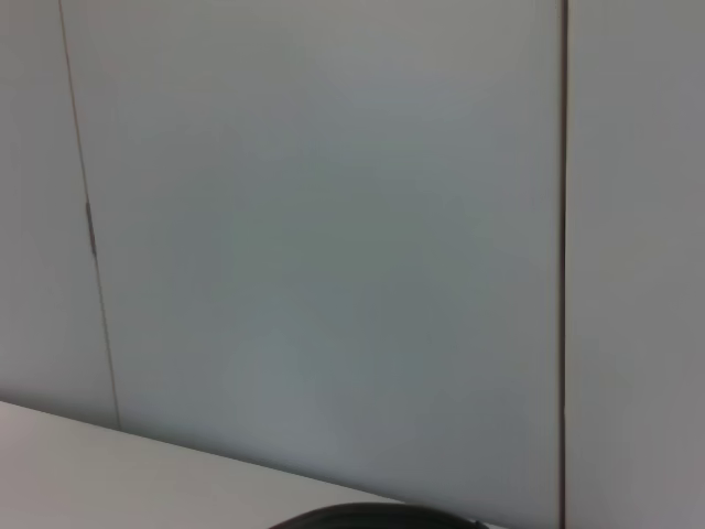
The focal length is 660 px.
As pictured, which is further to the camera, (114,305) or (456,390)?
(114,305)

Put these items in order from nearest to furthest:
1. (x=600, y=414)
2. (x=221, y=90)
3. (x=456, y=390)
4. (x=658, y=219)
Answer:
(x=658, y=219)
(x=600, y=414)
(x=456, y=390)
(x=221, y=90)

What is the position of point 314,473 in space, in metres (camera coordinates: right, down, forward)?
(-0.035, 0.157, 0.508)

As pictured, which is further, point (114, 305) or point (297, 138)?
point (114, 305)

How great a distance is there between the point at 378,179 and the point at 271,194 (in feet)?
0.28

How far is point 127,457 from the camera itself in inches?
21.58

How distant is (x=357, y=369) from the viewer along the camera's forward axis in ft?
1.54

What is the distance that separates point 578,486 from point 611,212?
0.17 meters

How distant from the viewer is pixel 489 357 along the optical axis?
16.41 inches

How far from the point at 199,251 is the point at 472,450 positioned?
0.25 m

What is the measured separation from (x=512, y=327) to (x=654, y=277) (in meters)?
0.09

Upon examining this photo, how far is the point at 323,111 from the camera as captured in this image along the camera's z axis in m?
0.44

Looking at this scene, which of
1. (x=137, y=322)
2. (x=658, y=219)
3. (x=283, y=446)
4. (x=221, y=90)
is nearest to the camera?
(x=658, y=219)

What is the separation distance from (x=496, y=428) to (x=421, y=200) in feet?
0.50

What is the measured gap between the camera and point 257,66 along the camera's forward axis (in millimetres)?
454

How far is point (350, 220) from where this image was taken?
0.45m

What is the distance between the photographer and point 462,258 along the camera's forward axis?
1.348 ft

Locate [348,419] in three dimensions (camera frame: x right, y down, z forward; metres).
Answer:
(-0.008, 0.111, 0.483)

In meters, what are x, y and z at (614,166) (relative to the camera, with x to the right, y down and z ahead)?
(0.134, -0.053, 0.355)

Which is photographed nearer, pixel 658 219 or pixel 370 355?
pixel 658 219

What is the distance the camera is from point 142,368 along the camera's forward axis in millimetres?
581

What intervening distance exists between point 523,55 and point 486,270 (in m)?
0.12

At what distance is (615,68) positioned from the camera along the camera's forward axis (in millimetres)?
345
